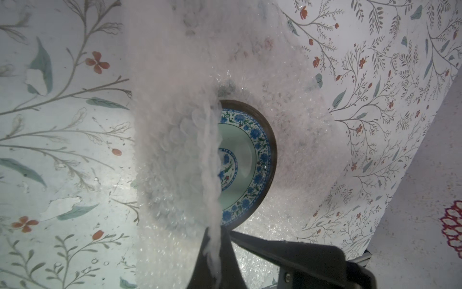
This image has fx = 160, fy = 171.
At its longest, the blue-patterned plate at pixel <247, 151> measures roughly 13 centimeters.
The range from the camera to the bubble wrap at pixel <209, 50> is 15 centimeters.
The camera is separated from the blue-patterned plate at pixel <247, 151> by 19 centimeters.
